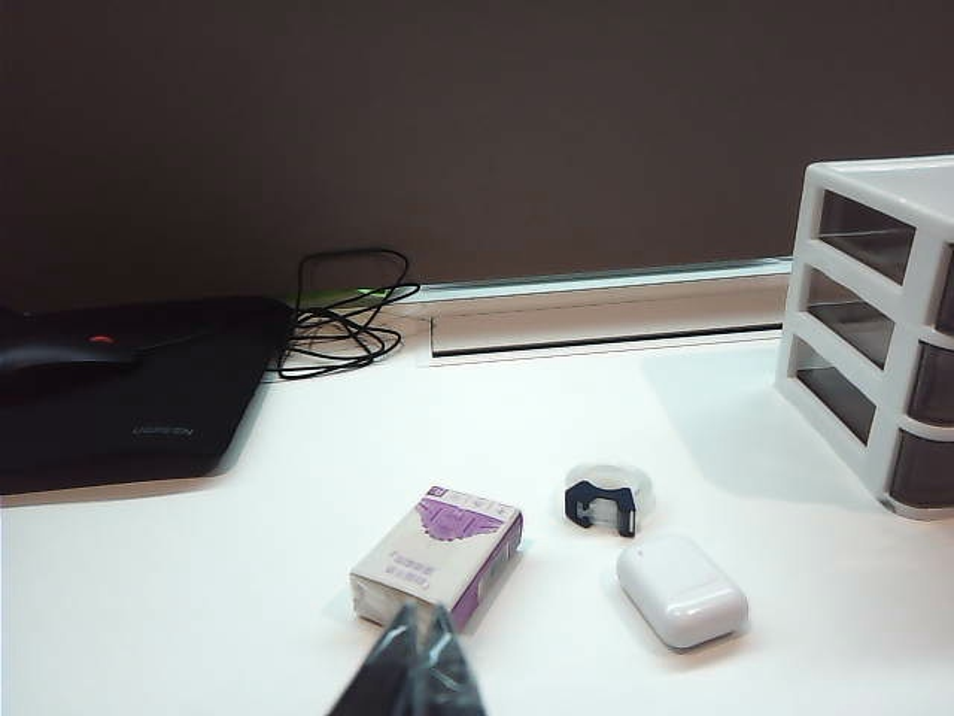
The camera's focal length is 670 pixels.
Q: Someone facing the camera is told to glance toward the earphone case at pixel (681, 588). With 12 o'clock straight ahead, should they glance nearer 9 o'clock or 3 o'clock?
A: 9 o'clock
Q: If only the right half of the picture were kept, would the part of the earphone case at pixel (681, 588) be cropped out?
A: no
